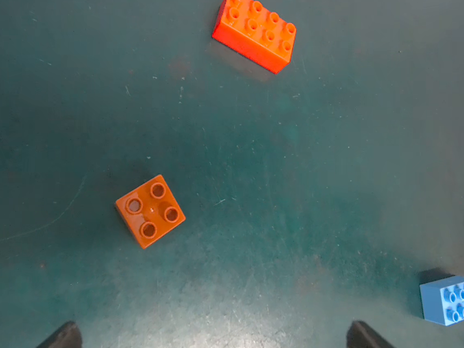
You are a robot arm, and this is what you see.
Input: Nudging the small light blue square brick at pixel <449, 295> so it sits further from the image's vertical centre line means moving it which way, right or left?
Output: right
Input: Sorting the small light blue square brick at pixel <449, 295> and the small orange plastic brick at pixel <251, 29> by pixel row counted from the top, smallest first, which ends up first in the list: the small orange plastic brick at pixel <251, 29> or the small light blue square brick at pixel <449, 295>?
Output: the small orange plastic brick
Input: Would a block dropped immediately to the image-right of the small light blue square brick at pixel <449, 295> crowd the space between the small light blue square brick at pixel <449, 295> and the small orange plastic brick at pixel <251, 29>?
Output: no
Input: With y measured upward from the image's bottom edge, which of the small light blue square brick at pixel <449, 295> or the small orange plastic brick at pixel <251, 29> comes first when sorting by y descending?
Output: the small orange plastic brick
